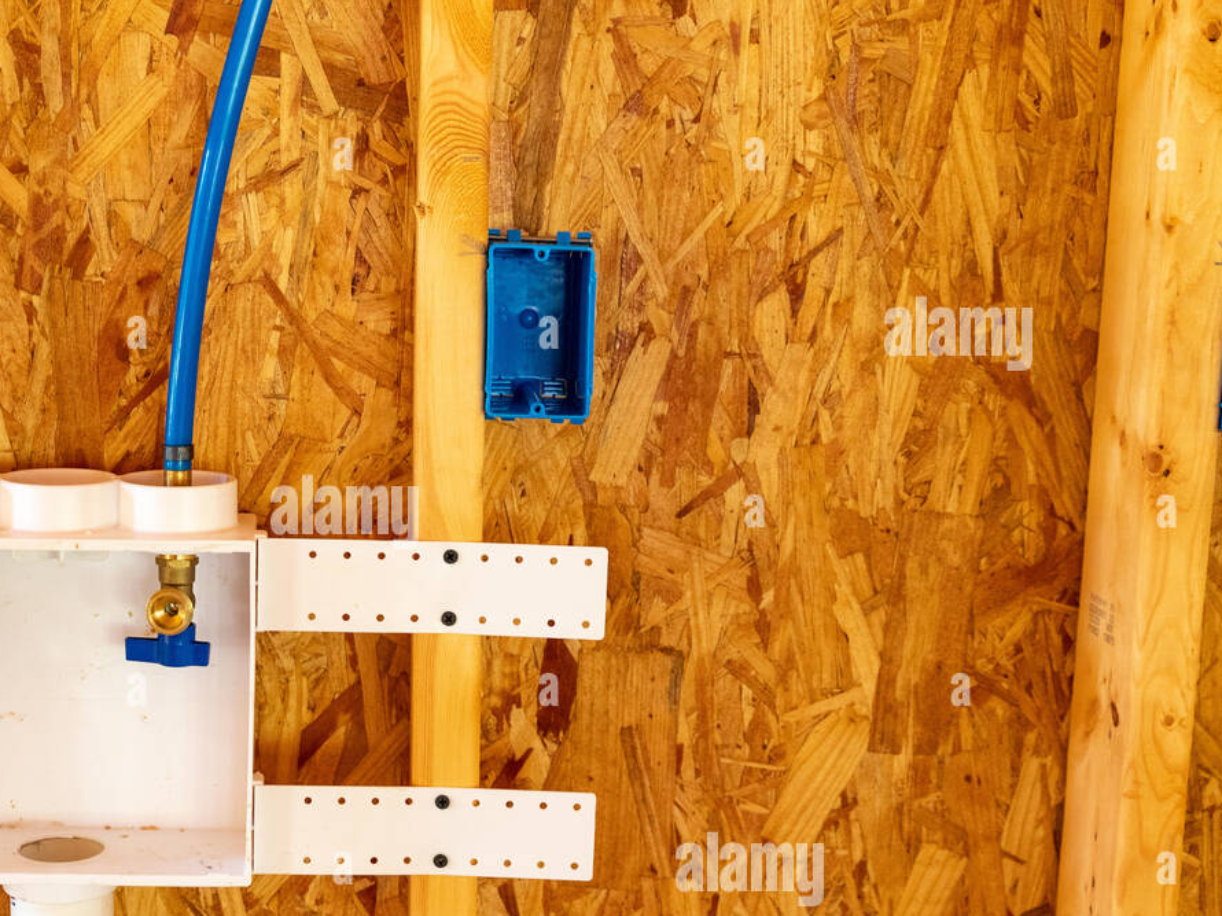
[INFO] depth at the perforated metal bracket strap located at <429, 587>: 100 cm
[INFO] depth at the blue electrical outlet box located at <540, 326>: 104 cm
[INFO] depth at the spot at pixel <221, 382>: 106 cm
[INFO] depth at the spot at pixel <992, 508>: 108 cm
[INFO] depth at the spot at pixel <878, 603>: 108 cm
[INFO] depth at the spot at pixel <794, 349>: 106 cm
